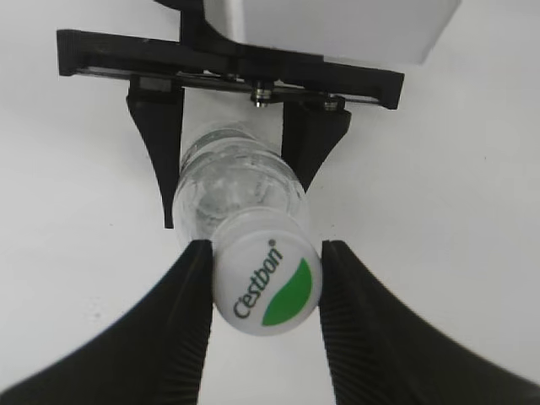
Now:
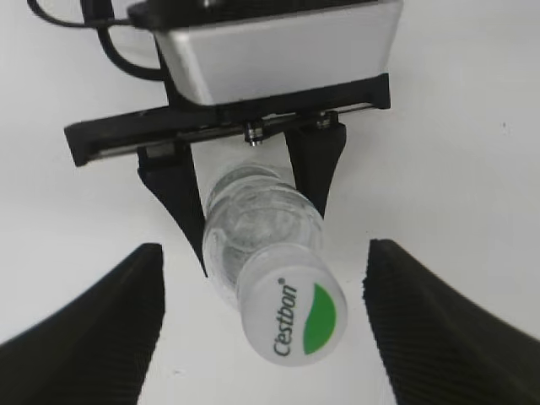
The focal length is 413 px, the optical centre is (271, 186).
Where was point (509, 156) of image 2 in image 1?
[482, 189]
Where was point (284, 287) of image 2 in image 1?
[272, 250]
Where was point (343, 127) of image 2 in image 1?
[348, 115]
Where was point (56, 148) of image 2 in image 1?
[35, 54]
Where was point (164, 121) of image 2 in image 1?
[169, 53]
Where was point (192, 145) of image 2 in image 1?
[186, 91]
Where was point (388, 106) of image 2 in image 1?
[395, 107]
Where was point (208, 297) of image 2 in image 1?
[159, 252]
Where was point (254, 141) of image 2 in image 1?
[259, 102]
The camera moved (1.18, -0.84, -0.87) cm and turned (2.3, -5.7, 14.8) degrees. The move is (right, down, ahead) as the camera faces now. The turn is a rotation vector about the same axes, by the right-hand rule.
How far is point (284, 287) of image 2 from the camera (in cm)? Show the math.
In image 1: (272, 250)
Lens distortion: small
With the camera's turn undone = (272, 250) rotated by (-2.3, 5.7, -14.8) degrees = (332, 260)
Shift in x = 332 - 284 = 48 px
Pixels from centre = 332 - 271 = 61 px
Depth = (focal length * move right - pixels from centre * move ahead) / shift = (413 * 1.18 - 61 * (-0.87)) / 48 = (487.34 - (-53.07)) / 48 = 540.41 / 48 = 11.3 cm
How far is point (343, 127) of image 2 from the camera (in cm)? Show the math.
In image 1: (348, 115)
Lens distortion: small
With the camera's turn undone = (348, 115) rotated by (-2.3, 5.7, -14.8) degrees = (371, 108)
Shift in x = 371 - 343 = 28 px
Pixels from centre = 371 - 271 = 100 px
Depth = (focal length * move right - pixels from centre * move ahead) / shift = (413 * 1.18 - 100 * (-0.87)) / 28 = (487.34 - (-87)) / 28 = 574.34 / 28 = 20.5 cm
